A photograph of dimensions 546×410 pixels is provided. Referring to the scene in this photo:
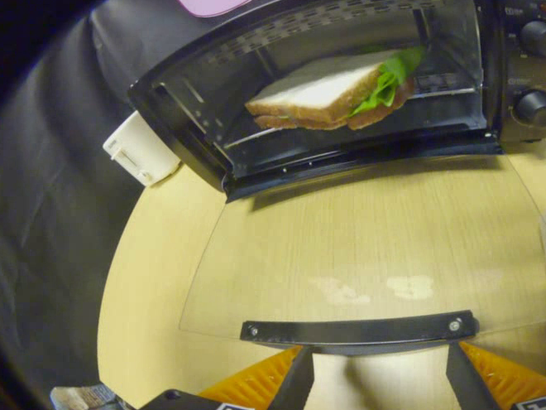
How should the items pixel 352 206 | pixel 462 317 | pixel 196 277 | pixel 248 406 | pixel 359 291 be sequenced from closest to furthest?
pixel 248 406, pixel 462 317, pixel 359 291, pixel 352 206, pixel 196 277

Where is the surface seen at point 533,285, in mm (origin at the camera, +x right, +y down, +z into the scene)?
(159, 56, 104)

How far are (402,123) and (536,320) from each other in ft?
0.692

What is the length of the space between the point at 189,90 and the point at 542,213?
32.4cm

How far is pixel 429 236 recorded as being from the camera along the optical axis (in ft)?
0.558

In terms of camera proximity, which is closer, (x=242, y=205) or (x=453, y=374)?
(x=453, y=374)

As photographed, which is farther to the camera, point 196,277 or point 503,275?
point 196,277

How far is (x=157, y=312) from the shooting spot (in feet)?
0.912

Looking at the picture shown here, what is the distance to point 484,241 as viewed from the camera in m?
0.143

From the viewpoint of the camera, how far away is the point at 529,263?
0.373ft

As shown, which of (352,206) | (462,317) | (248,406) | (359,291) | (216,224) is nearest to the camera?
(248,406)

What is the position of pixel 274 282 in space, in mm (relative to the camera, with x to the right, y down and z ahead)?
(-2, 71, 216)

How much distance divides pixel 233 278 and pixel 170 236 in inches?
6.37

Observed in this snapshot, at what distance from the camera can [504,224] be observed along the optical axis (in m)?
0.142

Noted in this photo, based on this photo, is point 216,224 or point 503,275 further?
point 216,224

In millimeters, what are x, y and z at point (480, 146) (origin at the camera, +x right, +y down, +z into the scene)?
(157, -62, 166)

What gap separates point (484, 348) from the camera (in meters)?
0.101

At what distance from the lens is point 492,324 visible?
10.7cm

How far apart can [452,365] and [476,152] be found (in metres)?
0.180

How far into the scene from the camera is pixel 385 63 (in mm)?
170

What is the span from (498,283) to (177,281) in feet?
1.014

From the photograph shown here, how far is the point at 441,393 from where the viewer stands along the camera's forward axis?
0.098 metres

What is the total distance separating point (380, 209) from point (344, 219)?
0.031 metres
